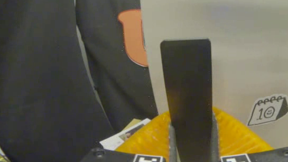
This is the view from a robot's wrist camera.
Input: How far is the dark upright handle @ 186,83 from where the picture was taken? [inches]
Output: Along the camera's viewing axis, the dark upright handle @ 186,83 is 4.7 in out.
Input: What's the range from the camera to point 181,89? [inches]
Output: The distance from the camera to point 181,89 is 4.8 in.
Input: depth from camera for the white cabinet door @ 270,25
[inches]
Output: The distance between the lens and the white cabinet door @ 270,25 is 4.5 in.
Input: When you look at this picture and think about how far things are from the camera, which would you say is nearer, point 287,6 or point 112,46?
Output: Between point 287,6 and point 112,46, the one that comes first in depth is point 287,6.
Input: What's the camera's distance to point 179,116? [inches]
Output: In this image, the depth of point 179,116 is roughly 5.2 in.
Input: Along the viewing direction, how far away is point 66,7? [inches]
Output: The camera sees point 66,7 at a depth of 29.8 in.
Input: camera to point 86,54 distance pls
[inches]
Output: The z-distance from the camera to point 86,54 is 37.4 in.
